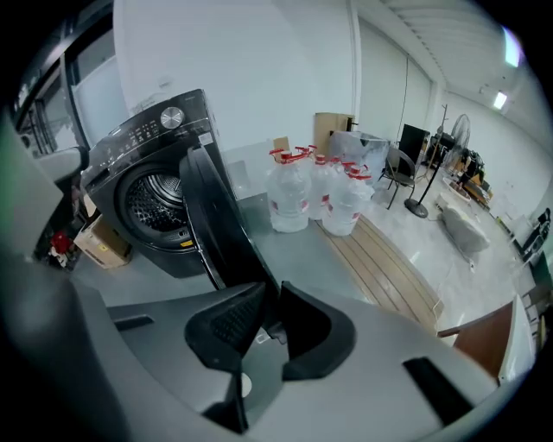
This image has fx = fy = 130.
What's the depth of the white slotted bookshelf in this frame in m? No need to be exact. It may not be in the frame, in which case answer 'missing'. missing
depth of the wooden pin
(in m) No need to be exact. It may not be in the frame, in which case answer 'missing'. missing
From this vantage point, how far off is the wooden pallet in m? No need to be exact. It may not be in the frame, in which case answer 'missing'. The wooden pallet sits about 0.78 meters away.
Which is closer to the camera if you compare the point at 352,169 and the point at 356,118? The point at 352,169, I think.
